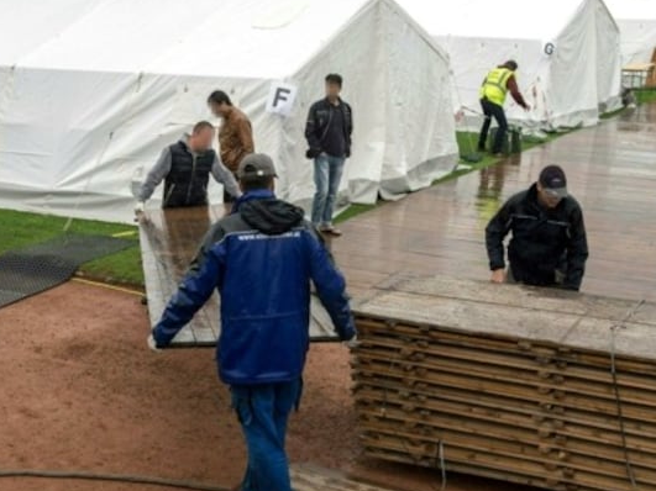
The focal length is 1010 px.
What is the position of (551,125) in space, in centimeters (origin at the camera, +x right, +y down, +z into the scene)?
(473, -255, 2126)

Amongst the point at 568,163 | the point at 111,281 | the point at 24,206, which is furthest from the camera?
the point at 568,163

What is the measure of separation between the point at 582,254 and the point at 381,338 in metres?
1.87

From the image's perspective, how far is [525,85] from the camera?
69.0 feet

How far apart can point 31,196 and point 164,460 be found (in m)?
8.10

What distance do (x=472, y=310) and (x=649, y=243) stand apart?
23.5 feet

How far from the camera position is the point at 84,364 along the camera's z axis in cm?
837

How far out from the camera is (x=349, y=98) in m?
13.8

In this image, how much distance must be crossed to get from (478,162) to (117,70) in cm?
704

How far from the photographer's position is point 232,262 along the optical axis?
518 cm

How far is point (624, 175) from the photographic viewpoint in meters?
16.9

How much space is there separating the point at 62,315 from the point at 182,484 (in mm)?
3791

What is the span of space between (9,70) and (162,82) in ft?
8.61

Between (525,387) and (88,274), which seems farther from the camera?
(88,274)

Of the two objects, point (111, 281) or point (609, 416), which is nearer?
point (609, 416)

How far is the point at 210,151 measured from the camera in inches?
367

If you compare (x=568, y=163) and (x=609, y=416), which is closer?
(x=609, y=416)

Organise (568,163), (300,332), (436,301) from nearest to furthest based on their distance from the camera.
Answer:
(300,332)
(436,301)
(568,163)

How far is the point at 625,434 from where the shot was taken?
5538 mm

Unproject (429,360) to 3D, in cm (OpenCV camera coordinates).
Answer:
(61, 69, 603)

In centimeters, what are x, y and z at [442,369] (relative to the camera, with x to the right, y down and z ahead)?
(68, 74, 599)

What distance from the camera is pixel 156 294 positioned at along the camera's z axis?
7089 millimetres

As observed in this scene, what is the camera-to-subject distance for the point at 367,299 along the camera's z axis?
641 centimetres
